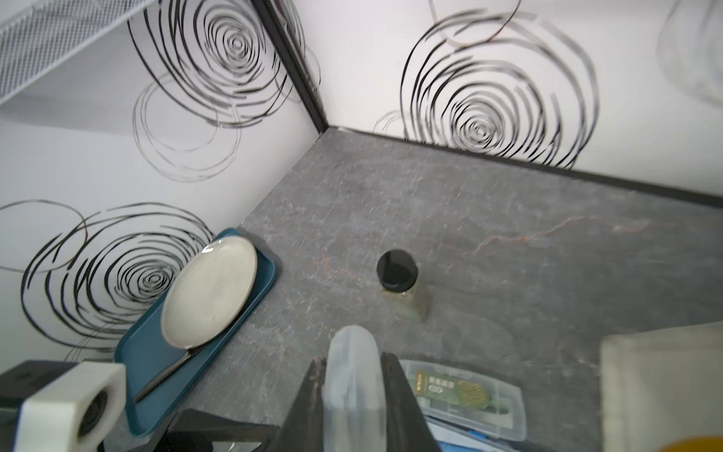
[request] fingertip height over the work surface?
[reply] around 24.1 centimetres
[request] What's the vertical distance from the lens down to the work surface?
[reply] around 34.1 centimetres
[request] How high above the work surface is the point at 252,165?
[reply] around 4.0 centimetres
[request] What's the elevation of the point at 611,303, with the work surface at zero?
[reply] around 0.0 centimetres
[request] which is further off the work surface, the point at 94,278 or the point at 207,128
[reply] the point at 207,128
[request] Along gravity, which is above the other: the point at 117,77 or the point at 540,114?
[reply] the point at 117,77
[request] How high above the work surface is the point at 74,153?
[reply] around 25.4 centimetres
